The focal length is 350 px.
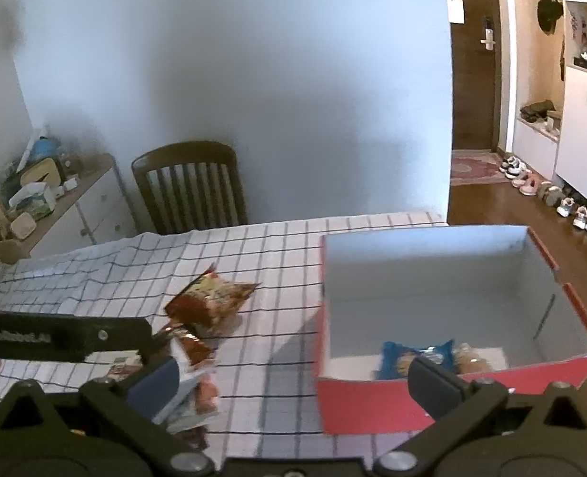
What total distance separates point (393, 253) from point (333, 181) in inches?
36.36

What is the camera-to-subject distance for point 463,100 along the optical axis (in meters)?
2.581

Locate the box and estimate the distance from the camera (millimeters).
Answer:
[399, 405], 275 millimeters

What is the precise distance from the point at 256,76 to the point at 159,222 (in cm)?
69.3

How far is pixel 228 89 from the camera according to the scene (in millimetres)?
1142

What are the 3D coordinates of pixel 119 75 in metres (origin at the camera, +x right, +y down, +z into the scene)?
(-0.629, -0.613, 1.088)

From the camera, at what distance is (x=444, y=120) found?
1177 millimetres

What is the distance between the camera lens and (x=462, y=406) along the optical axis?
7.0 centimetres

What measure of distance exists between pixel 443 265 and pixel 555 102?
2.829m

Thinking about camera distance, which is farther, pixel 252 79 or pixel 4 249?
pixel 252 79

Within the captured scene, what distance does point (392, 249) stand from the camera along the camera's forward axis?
43.7cm

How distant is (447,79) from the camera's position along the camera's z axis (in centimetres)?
109.2

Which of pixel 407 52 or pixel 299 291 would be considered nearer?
pixel 299 291

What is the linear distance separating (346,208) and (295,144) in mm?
330

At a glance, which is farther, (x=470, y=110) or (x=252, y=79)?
(x=470, y=110)

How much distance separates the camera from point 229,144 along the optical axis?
1.254m

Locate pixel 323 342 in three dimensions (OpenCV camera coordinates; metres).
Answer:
(0.026, 0.091, 0.300)

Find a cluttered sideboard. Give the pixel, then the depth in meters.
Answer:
(64,200), 1.010 meters

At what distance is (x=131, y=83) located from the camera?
3.638 ft
